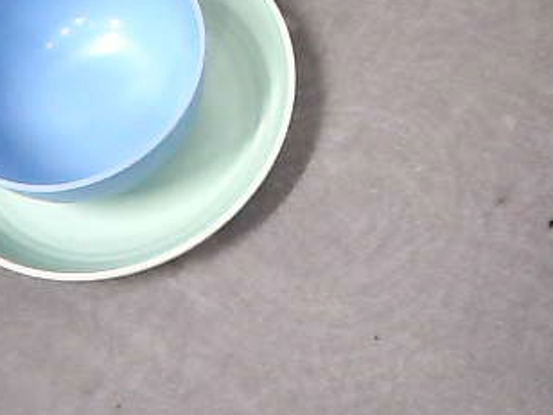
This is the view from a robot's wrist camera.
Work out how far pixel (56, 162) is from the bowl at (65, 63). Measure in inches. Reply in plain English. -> 2.3 inches or so.
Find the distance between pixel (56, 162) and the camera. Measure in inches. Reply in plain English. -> Depth: 16.2 inches.
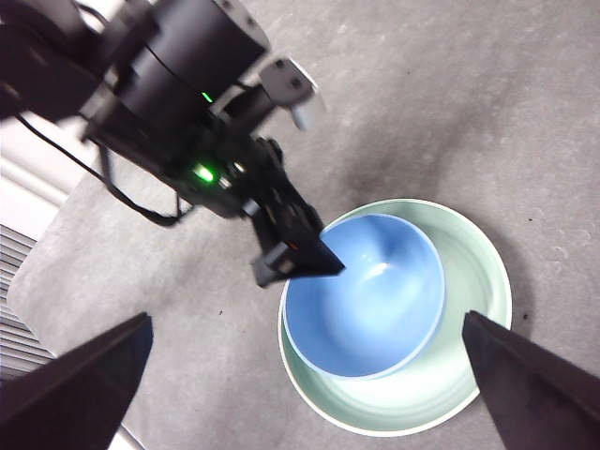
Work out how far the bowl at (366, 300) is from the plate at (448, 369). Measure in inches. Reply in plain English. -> 3.5 inches or so.
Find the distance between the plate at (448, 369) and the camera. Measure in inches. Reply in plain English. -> Depth: 12.9 inches.
